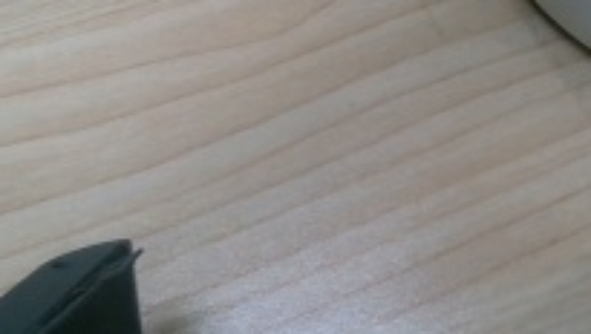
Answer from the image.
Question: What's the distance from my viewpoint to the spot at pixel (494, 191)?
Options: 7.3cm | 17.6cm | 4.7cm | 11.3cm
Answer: 11.3cm

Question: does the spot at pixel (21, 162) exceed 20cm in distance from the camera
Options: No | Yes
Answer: No

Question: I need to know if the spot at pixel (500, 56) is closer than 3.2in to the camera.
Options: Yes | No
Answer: No

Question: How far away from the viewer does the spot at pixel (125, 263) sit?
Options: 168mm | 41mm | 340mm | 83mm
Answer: 83mm

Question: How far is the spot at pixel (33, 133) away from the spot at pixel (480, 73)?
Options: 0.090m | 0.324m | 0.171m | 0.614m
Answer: 0.090m

